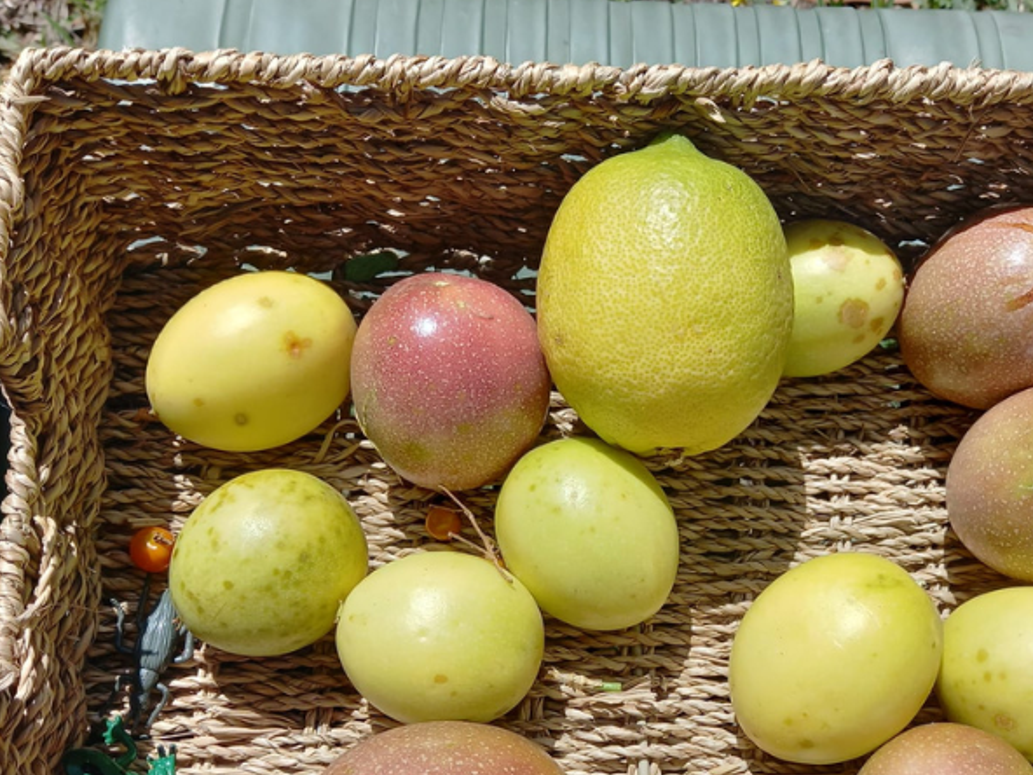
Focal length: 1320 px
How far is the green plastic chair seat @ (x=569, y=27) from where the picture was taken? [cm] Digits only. 50.6
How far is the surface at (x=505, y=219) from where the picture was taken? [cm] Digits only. 49.4
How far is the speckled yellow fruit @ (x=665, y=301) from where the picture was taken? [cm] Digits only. 40.7
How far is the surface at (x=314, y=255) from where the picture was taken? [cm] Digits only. 50.4
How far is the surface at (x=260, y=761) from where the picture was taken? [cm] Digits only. 46.0
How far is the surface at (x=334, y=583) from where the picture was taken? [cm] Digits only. 44.6
